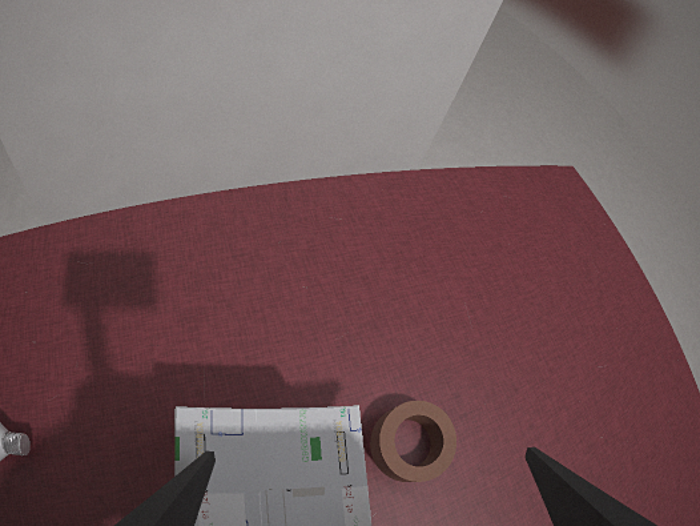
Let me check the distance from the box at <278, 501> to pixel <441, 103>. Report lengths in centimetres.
Somewhere around 72.1 centimeters.
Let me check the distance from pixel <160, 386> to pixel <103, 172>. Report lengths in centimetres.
Somewhere around 49.4 centimeters.
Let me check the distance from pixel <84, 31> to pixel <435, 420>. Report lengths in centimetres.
Somewhere around 55.3 centimeters.
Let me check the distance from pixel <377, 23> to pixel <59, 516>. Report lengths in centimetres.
Somewhere around 65.0 centimeters.
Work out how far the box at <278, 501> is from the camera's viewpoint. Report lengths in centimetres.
About 11.8 centimeters.
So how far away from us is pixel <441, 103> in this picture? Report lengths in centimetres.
I'd say 68.3 centimeters.
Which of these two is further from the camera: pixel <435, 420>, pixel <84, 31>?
Pixel <84, 31> is the farther one.
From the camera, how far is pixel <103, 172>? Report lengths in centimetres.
Approximately 52.5 centimeters.
